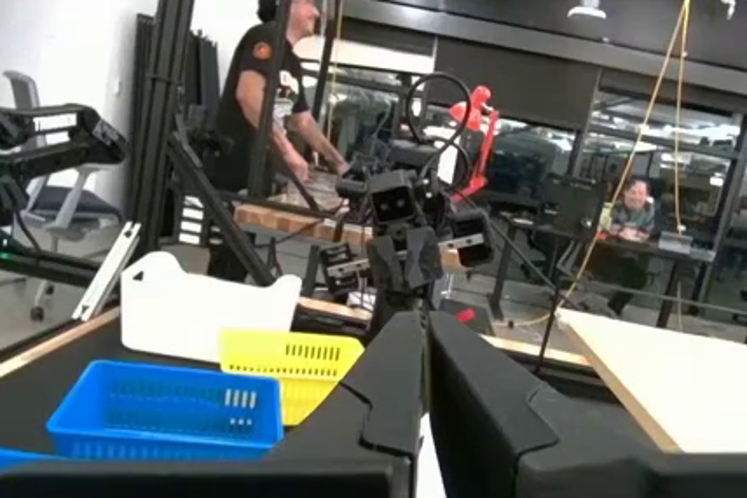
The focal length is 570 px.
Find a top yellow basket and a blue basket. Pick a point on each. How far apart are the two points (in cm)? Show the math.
Top yellow basket: at (308, 360), depth ~ 62.7 cm
Blue basket: at (142, 413), depth ~ 45.6 cm
Gap across the image ~ 11.2 cm
Depth gap = 62.7 - 45.6 = 17.1 cm
Distance = sqrt(gap across the image**2 + depth gap**2) = sqrt(11.2**2 + 17.1**2) = 20.4 cm
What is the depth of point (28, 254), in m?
0.874
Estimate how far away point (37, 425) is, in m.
0.473
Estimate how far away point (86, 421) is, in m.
0.420
